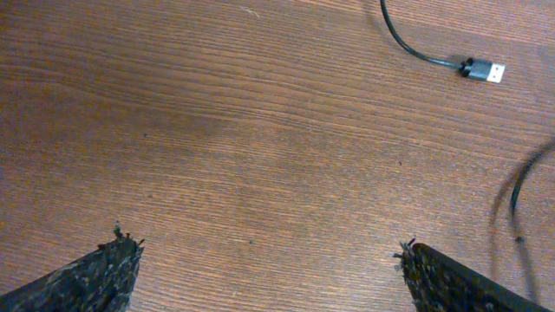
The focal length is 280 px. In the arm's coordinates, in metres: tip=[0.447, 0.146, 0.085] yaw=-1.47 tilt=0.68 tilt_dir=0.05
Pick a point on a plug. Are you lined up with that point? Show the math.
Plug: at (479, 69)
Where the gripper would land if lowered vertically: (269, 238)
Offset right in the picture ≈ 0.161 m
Offset up in the picture ≈ 0.127 m
Picture right, in the arm's axes = (cos(yaw), sin(yaw)) = (cos(-1.47), sin(-1.47)) = (0.101, -0.995)
Picture up, in the arm's axes = (-sin(yaw), cos(yaw)) = (0.995, 0.101)
Move = offset right * picture right + offset up * picture up = 0.161 * (0.101, -0.995) + 0.127 * (0.995, 0.101) = (0.143, -0.147) m
Target = tip + move = (0.447, 0.146) + (0.143, -0.147) = (0.590, -0.001) m
Distance to move = sqrt(0.143^2 + (-0.147)^2) = 0.205 m
Lined up (within 0.02 m)? 0.205 >= 0.02, so no
